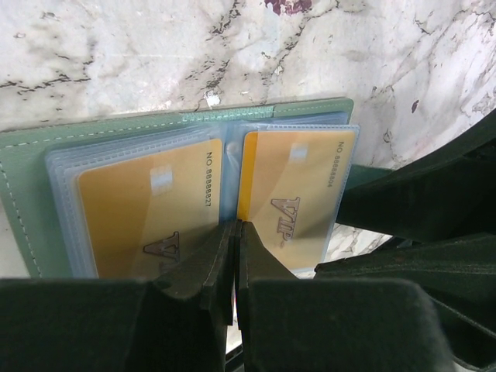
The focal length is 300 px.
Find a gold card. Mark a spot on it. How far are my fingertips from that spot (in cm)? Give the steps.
Where the fingertips would meet: at (236, 228), depth ~ 14.9 cm
Gold card: at (150, 205), depth ~ 10.7 cm
Ahead = object depth - fingertip depth = 10.7 - 14.9 = -4.2 cm
Right of the fingertips ~ -2.9 cm
Down from the fingertips ~ -1.3 cm
Distance = sqrt(ahead**2 + right**2 + down**2) = sqrt((-4.2)**2 + (-2.9)**2 + (-1.3)**2) = 5.3 cm
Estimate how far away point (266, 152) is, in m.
0.133
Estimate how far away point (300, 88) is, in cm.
14.6
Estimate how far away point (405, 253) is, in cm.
12.7
